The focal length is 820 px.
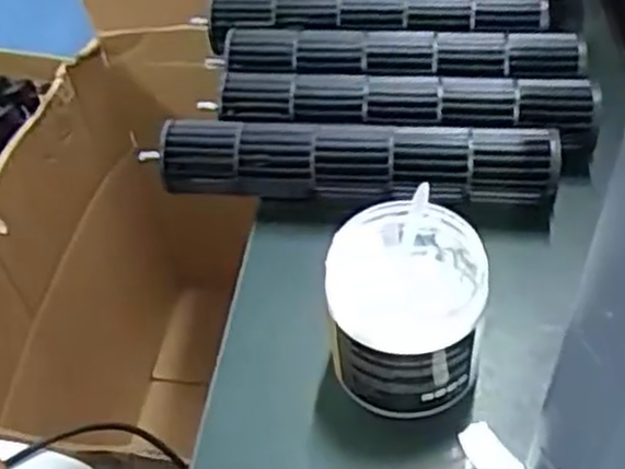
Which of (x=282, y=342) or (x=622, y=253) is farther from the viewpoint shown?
(x=282, y=342)

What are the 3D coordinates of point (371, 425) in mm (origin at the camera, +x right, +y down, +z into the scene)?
(29, 95, 407)

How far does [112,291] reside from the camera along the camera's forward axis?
127.6 centimetres

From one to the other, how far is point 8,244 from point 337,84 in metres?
0.521

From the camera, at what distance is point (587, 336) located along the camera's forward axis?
262 mm

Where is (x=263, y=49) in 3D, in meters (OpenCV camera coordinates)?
(-0.032, -0.121, 0.543)

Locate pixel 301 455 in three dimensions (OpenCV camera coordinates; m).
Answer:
(-0.005, 0.109, 0.403)

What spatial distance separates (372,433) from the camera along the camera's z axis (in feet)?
1.327

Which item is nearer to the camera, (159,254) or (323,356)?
(323,356)

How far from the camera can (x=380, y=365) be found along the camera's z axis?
0.367 meters

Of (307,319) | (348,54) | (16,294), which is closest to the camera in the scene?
(307,319)

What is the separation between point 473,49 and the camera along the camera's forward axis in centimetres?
52.6

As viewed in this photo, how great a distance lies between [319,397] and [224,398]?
0.159ft

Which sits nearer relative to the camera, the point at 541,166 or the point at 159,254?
the point at 541,166

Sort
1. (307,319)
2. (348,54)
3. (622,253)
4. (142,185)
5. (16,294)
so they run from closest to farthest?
(622,253), (307,319), (348,54), (16,294), (142,185)

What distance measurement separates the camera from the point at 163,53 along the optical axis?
102.2cm

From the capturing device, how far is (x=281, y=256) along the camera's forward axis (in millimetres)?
477

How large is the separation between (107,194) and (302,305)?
824 mm

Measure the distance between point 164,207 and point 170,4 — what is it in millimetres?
330

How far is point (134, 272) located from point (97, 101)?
1.086ft

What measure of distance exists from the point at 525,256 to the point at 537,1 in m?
0.186

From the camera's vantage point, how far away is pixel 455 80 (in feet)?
1.674

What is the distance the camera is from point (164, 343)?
1307 mm
